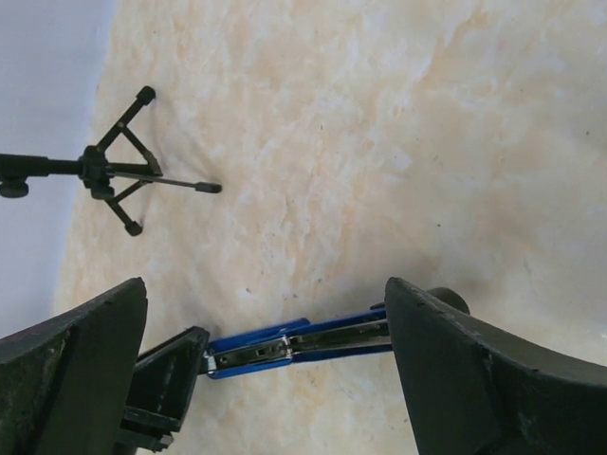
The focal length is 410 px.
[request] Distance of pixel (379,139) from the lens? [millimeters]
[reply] 271 millimeters
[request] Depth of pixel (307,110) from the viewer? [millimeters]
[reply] 310 millimeters
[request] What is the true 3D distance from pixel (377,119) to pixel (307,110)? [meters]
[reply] 0.061 meters
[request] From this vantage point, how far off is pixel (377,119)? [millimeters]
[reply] 272 millimeters
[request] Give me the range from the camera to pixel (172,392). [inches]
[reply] 13.4 inches
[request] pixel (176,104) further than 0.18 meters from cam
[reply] yes
